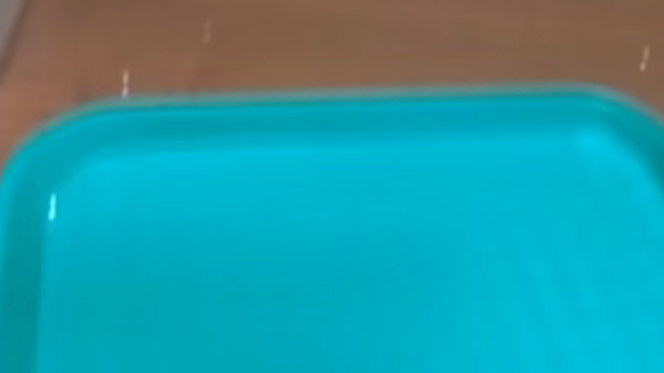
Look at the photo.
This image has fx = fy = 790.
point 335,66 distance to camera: 0.414 m
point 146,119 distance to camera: 0.353 m
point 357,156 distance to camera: 0.367 m
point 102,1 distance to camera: 0.432 m
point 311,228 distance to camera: 0.334 m
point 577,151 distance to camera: 0.383 m
